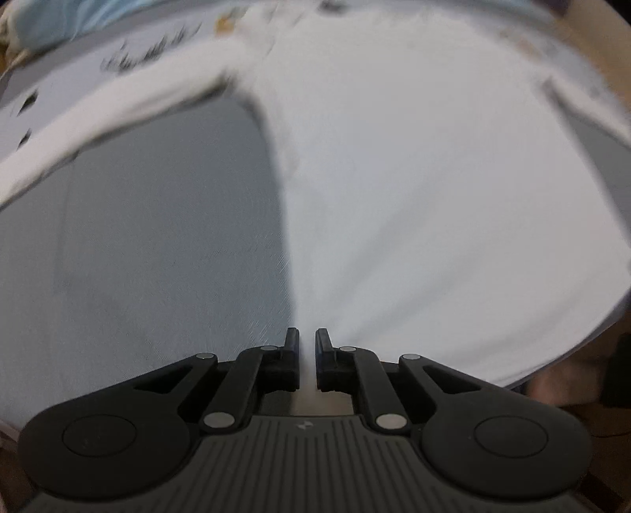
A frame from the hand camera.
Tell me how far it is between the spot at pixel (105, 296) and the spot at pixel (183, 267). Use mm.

81 mm

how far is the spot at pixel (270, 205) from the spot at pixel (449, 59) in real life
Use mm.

353 mm

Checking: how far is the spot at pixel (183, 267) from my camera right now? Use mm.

217 mm

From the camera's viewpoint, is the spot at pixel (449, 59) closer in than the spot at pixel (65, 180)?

No

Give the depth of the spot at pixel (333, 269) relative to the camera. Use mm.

216 mm

